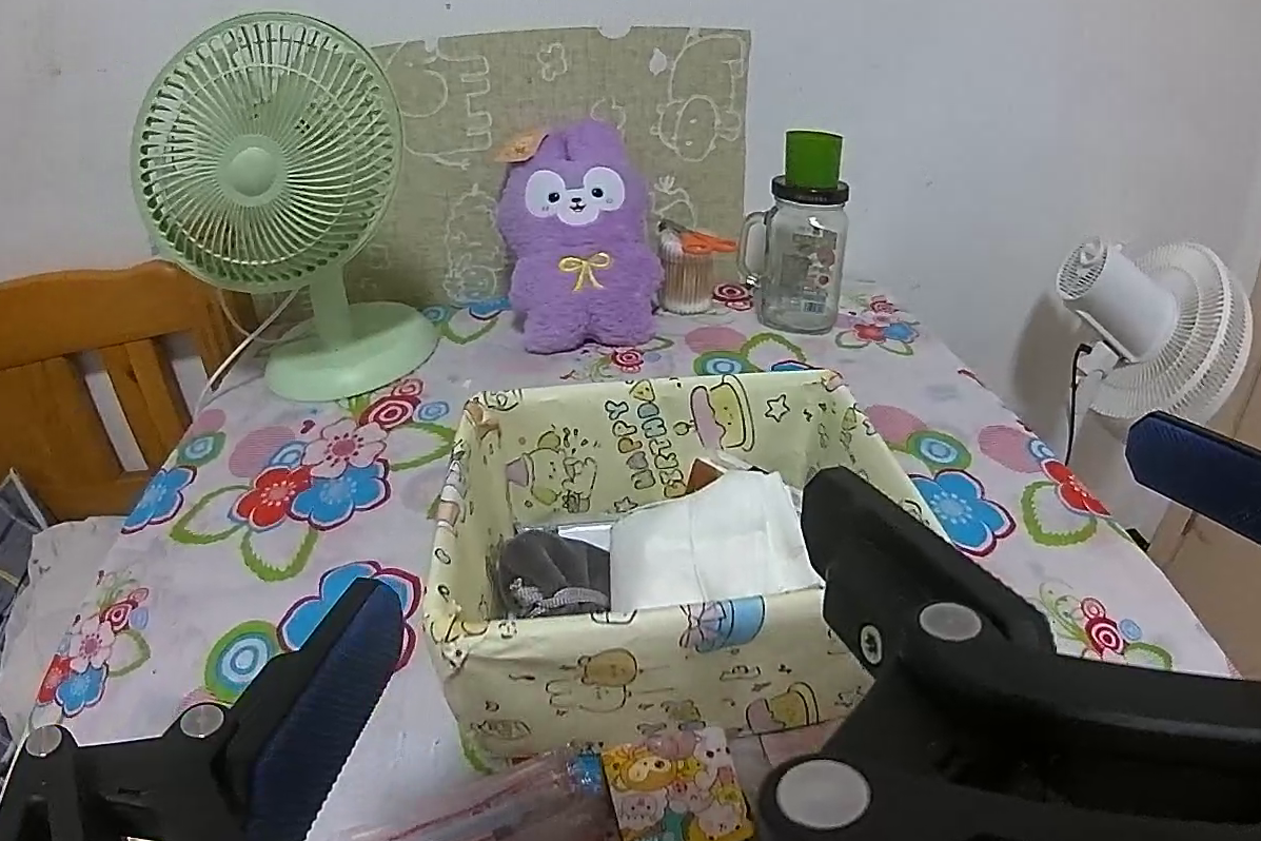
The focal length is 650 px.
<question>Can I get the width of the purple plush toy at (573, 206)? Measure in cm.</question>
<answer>roughly 12.3cm</answer>
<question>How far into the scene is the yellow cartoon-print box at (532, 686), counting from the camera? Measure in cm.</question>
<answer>roughly 20.7cm</answer>
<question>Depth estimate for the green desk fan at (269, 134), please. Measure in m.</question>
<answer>roughly 0.351m</answer>
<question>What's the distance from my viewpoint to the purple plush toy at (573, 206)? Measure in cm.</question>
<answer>roughly 54.9cm</answer>
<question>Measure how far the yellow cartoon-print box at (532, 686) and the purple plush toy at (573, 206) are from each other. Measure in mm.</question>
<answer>roughly 438mm</answer>
